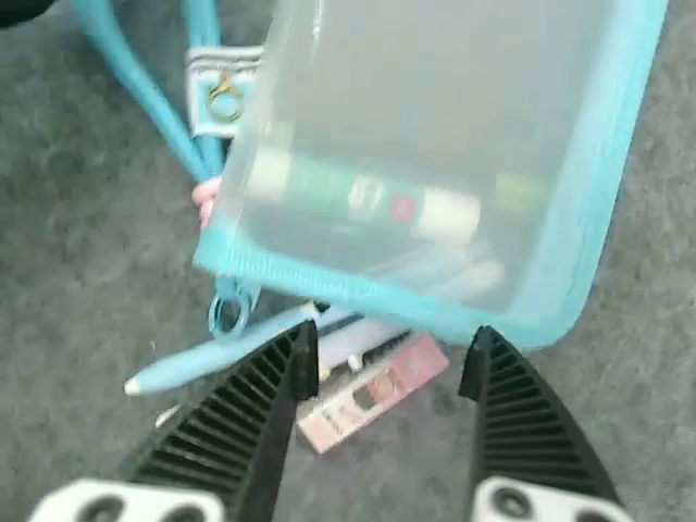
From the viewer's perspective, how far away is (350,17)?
0.18 meters

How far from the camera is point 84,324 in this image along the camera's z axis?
18.3 cm

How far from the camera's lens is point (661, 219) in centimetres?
21.2

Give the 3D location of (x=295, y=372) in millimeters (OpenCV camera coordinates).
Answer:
(-11, 27, 116)

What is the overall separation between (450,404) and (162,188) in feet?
0.47

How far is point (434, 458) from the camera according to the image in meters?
0.21

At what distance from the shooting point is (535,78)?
196 millimetres

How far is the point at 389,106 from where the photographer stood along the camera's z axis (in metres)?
0.19

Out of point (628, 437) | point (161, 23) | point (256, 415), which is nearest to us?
point (256, 415)

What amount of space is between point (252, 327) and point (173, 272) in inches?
1.43

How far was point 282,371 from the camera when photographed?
0.379 ft

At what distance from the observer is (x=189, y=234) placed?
185 mm

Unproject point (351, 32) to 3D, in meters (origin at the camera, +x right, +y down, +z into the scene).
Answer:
(0.004, -0.084, 0.185)

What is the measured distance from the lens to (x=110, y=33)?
0.551 ft

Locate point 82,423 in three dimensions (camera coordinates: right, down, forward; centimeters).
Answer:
(-9.8, 6.3, 18.7)

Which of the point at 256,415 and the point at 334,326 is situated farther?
the point at 334,326

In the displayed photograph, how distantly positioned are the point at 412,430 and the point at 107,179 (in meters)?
0.15

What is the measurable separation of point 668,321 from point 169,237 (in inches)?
8.40

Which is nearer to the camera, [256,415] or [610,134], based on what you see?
[256,415]

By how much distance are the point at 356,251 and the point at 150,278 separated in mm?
78

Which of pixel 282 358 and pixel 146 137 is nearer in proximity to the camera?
pixel 282 358

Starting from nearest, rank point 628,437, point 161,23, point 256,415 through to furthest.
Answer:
1. point 256,415
2. point 161,23
3. point 628,437
